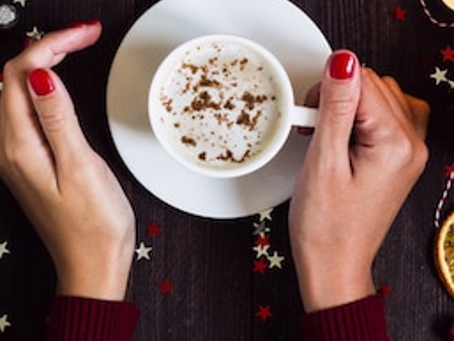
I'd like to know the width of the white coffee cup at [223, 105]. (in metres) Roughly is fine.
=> 0.08 m
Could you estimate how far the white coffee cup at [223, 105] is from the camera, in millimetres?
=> 874 mm
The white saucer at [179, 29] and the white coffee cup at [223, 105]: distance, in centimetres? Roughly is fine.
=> 6 cm
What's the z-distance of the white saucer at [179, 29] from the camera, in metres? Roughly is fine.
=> 0.91 m
